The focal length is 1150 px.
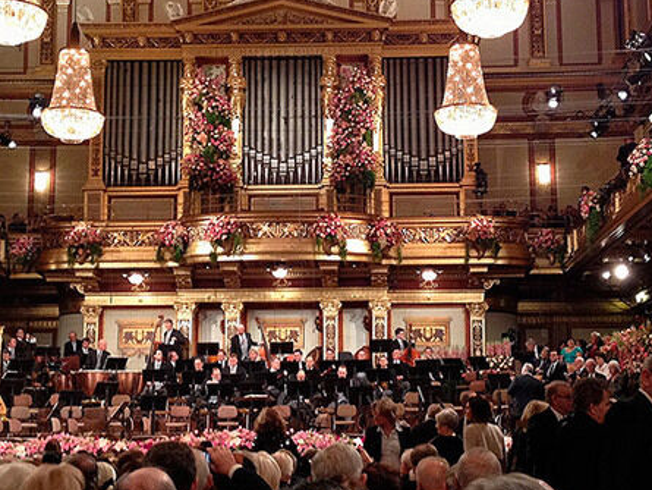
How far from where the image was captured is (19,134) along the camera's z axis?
81.2 ft

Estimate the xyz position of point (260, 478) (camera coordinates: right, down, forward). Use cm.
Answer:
(-34, 120, 599)

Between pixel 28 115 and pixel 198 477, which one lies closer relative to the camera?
pixel 198 477

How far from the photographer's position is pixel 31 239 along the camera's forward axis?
22688 millimetres

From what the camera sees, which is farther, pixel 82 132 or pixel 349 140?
pixel 349 140

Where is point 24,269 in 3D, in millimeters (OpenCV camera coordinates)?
(-5933, 473, 22682)

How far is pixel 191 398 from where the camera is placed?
16.8m

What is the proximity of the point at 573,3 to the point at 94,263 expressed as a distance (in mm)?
11620

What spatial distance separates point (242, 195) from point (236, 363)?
575 cm

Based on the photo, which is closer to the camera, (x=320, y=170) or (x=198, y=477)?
(x=198, y=477)

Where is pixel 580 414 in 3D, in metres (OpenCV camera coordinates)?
(1.23, 0.81, 5.59)

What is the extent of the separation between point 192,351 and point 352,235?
12.1ft

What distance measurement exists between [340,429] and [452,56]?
22.8 ft

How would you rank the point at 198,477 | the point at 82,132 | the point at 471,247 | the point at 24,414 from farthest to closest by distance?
the point at 471,247
the point at 24,414
the point at 82,132
the point at 198,477

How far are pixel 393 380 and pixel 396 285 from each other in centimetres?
641

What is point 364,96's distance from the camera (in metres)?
22.7

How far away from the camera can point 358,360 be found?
17.0 meters

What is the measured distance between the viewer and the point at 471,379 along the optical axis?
1584cm

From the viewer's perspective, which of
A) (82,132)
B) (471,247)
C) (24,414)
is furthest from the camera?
(471,247)

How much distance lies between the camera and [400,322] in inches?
888

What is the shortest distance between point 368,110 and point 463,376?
319 inches

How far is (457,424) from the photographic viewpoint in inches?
334

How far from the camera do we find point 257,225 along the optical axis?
21282 millimetres
